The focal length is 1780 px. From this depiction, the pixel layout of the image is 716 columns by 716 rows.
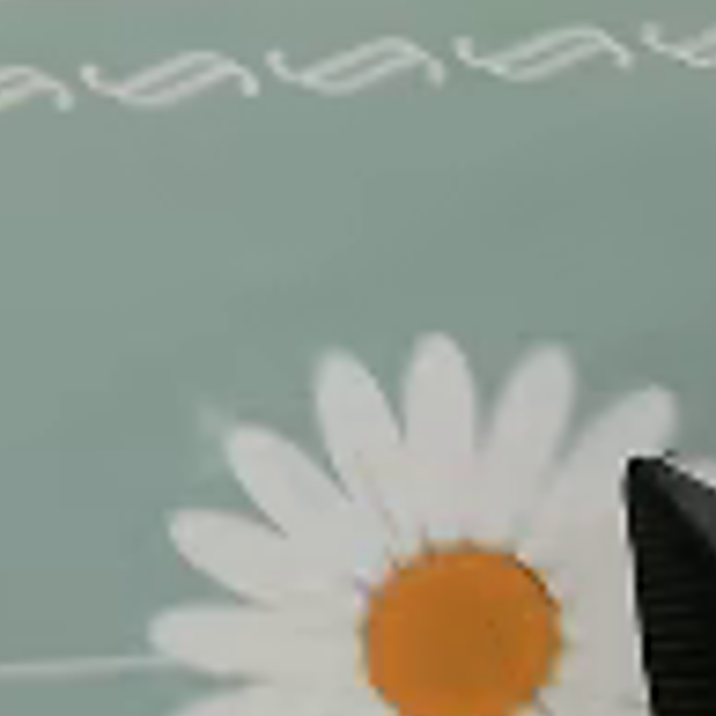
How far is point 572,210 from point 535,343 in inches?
1.04

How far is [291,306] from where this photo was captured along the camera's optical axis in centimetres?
33.9

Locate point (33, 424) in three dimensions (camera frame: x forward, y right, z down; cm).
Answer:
(34.1, -6.2, 1.3)

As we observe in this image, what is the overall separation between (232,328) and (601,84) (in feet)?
0.275

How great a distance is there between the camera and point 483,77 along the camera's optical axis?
333 millimetres

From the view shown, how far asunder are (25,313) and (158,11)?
2.48 inches

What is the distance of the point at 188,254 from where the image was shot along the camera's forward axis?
337mm

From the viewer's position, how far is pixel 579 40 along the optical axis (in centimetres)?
33.3

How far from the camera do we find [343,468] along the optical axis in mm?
344

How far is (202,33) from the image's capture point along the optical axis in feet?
1.082

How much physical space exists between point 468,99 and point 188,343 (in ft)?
0.232

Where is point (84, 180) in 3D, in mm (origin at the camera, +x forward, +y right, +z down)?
(334, -52, -34)

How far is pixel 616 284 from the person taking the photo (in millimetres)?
341

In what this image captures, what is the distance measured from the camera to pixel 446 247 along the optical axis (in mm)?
338

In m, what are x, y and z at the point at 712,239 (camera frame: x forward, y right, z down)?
(0.340, 0.068, -0.023)

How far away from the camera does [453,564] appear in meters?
0.348

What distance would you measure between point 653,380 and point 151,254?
0.099 meters

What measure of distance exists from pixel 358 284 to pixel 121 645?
8.5 cm
